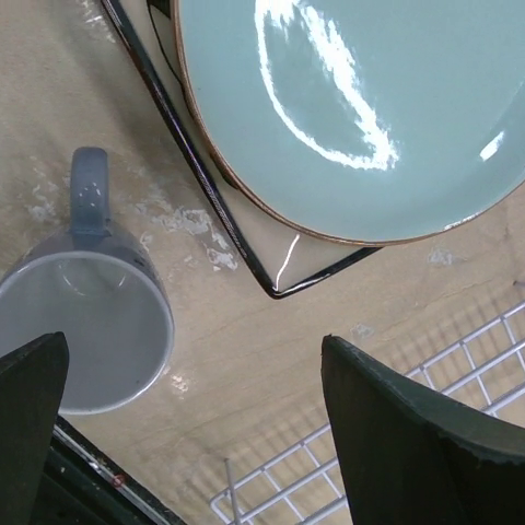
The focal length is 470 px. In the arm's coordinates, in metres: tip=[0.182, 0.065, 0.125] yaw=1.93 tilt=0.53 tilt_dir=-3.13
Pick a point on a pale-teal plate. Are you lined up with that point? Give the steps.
Pale-teal plate: pixel (385, 108)
Where the gripper would land: (159, 235)
Offset right in the image ≈ 0.101 m
Offset up in the image ≈ 0.068 m
Image right, in the arm's axes = (cos(yaw), sin(yaw)) = (cos(1.93), sin(1.93)) = (-0.352, 0.936)
Image up, in the arm's axes = (-sin(yaw), cos(yaw)) = (-0.936, -0.352)
Move = offset right * image right + offset up * image up = 0.101 * (-0.352, 0.936) + 0.068 * (-0.936, -0.352) = (-0.099, 0.071) m
Target = tip + move = (0.182, 0.065) + (-0.099, 0.071) = (0.083, 0.136) m
Distance to move = sqrt((-0.099)^2 + 0.071^2) = 0.122 m
Lined up (within 0.02 m)? 0.122 >= 0.02, so no
